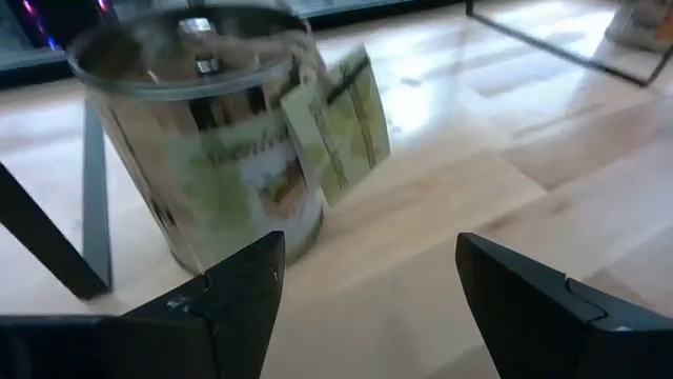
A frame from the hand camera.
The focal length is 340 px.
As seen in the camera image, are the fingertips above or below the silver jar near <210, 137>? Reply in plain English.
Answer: The fingertips appear below the silver jar near <210, 137> in the camera image.
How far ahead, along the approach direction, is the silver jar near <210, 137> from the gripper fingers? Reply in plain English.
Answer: The forward offset of the silver jar near <210, 137> from the gripper's fingertips along the gripper's axis is 0.2 inches.
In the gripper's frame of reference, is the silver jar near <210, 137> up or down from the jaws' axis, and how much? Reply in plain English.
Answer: The up/down offset of the silver jar near <210, 137> from the tool axis, in the gripper's frame, is 1.4 inches up.
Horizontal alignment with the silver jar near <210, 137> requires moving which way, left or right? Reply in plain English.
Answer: The side of the gripper that the silver jar near <210, 137> is on is the left.
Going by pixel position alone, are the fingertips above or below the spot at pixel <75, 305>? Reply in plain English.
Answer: The fingertips appear above the spot at pixel <75, 305> in the camera image.
